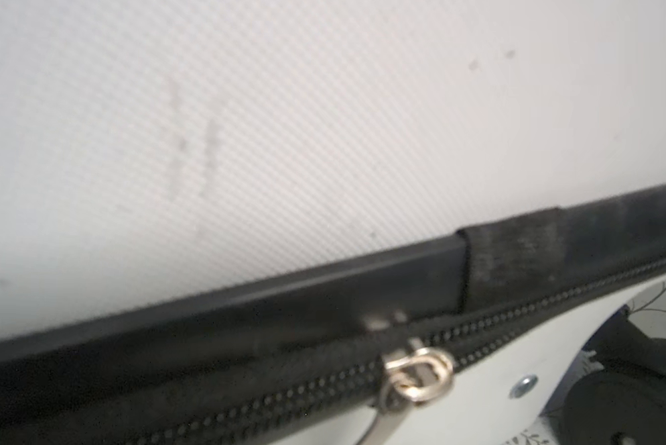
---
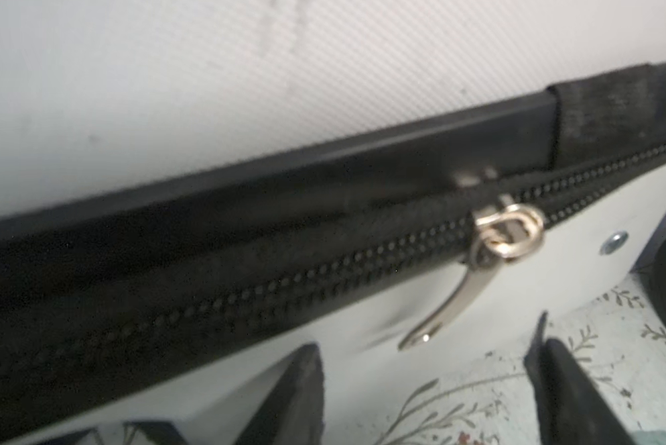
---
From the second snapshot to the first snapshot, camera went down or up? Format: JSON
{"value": "up"}
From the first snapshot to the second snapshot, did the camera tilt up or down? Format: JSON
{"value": "down"}
